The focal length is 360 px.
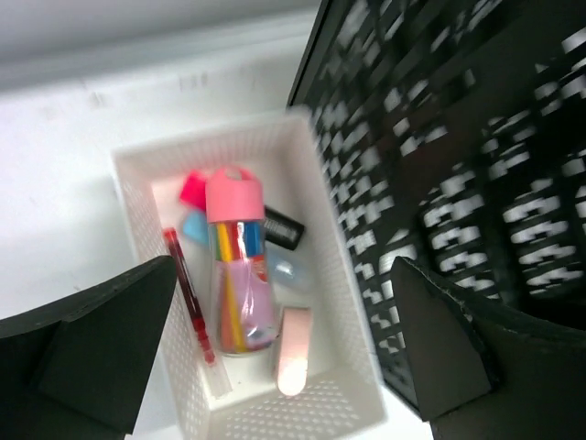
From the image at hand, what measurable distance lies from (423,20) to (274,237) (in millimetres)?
204

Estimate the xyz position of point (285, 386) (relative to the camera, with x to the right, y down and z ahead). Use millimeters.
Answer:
(-7, 118, 260)

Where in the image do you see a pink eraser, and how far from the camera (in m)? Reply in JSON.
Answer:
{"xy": [293, 362], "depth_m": 0.264}

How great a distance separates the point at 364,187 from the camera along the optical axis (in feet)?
0.677

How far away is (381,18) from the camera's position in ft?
0.475

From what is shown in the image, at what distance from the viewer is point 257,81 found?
0.322 m

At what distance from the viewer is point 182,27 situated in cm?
33.0

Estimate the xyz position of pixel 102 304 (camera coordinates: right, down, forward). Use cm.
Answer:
(-5.2, 2.1, 9.5)

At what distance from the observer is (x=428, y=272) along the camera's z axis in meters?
0.120

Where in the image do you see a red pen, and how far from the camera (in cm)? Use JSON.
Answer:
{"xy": [188, 297], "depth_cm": 29.2}

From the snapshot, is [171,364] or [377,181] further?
[171,364]

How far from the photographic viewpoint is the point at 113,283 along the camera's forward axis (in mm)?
110

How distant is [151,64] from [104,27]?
0.045 metres

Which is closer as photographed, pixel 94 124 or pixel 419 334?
pixel 419 334

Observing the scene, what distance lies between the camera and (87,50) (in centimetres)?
32.0

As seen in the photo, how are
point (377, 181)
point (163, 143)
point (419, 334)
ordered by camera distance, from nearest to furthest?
point (419, 334) < point (377, 181) < point (163, 143)

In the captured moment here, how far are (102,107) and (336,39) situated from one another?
0.218 metres

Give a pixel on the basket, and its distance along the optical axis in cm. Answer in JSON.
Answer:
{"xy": [147, 230], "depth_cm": 25.6}

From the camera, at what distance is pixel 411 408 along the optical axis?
0.783 feet

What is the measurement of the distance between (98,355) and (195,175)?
22.1cm
